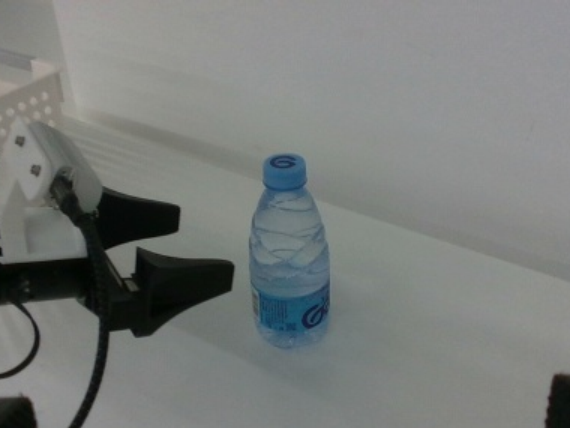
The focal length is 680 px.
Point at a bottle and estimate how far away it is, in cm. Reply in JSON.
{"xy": [291, 256], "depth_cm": 52.5}
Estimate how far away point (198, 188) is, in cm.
80.4
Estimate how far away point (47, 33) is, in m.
0.943
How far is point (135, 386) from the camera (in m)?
0.544
